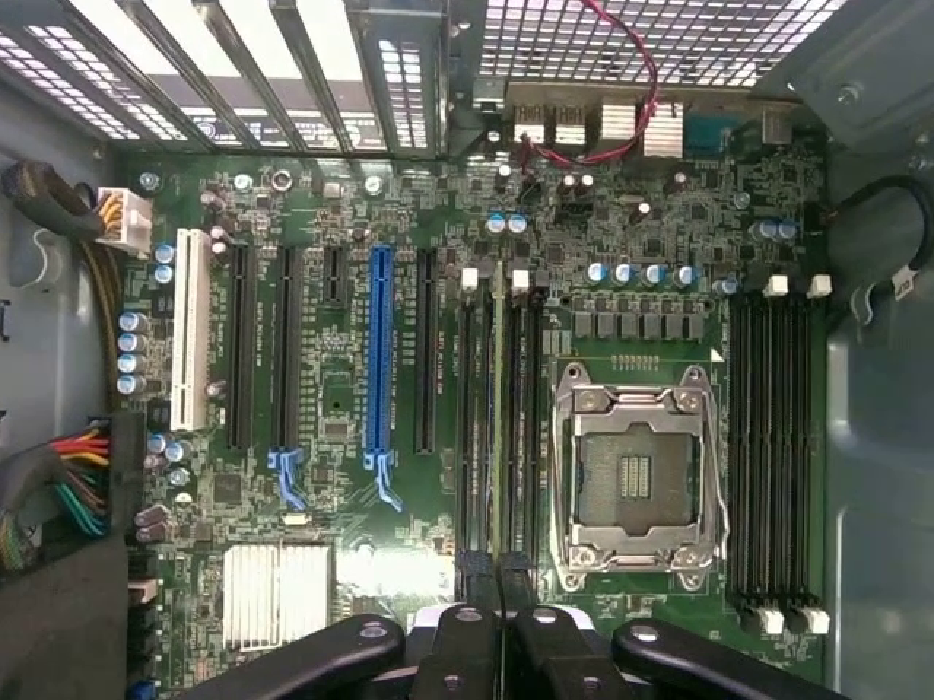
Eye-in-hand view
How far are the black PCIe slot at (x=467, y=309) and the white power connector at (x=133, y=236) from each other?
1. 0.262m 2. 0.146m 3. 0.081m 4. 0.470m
2. 0.146m
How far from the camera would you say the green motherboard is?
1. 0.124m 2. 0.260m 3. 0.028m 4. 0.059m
2. 0.260m
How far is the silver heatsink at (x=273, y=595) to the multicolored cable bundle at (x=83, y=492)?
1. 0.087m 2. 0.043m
1. 0.087m
